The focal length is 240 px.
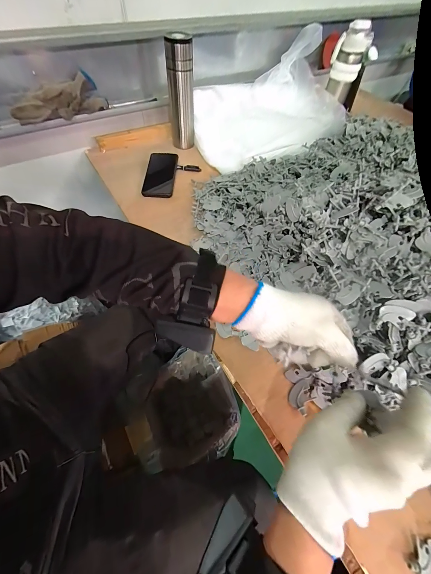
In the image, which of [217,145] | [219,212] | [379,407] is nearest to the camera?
[379,407]

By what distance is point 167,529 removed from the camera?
32.2cm

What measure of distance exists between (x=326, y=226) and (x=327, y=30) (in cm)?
94.7

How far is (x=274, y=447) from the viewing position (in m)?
0.334

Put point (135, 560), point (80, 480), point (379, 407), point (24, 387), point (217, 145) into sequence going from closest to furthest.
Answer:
1. point (379, 407)
2. point (135, 560)
3. point (80, 480)
4. point (24, 387)
5. point (217, 145)

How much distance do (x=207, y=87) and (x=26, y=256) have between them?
0.776 meters

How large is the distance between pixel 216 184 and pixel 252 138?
23.2 cm

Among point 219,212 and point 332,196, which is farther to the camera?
point 219,212

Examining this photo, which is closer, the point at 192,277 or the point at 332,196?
the point at 192,277

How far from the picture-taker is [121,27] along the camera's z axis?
1.702 ft

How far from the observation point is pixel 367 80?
1.189 meters

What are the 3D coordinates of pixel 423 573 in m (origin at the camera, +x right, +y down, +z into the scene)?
(0.234, 0.323, 0.266)

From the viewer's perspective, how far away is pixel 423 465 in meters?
0.197

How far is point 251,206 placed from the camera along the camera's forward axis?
0.518 metres

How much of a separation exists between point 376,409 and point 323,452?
0.084 m

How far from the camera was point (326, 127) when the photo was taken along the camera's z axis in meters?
0.690

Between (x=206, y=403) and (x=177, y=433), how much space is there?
0.393ft

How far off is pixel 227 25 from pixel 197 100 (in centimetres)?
20.7

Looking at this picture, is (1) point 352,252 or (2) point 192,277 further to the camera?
(1) point 352,252

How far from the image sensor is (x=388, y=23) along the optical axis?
3.342ft

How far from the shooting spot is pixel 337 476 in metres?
0.203

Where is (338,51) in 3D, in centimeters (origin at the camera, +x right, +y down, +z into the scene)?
(39.4, -75.2, 75.3)

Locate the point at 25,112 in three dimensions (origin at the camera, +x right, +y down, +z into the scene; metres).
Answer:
(-0.415, -0.383, 0.517)
